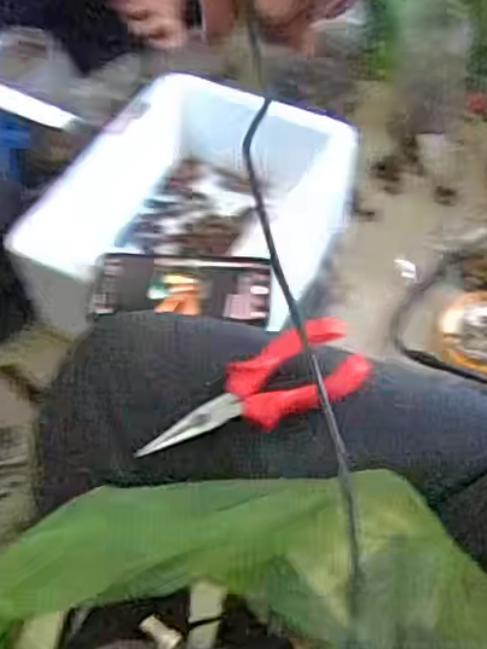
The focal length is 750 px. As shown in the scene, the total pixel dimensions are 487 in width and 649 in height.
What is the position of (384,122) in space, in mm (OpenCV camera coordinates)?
(183, -256, 979)

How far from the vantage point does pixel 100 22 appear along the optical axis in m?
0.930

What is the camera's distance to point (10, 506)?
688mm

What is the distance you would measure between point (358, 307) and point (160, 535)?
0.443 meters

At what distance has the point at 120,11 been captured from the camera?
92.1cm

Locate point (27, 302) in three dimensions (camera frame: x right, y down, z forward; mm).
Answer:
(-221, -20, 789)

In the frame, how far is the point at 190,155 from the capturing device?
0.911 m

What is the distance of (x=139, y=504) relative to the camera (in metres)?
0.470

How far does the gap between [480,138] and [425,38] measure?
0.143 meters

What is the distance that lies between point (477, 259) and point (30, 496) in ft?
1.731

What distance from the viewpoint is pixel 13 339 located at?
78.4 cm

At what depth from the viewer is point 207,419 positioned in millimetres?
504

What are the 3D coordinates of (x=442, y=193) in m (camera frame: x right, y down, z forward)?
(0.239, -0.153, 0.900)

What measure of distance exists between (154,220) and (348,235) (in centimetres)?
22.3

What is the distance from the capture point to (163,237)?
0.853 m

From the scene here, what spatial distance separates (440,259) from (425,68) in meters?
0.305

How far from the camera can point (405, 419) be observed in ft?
1.673
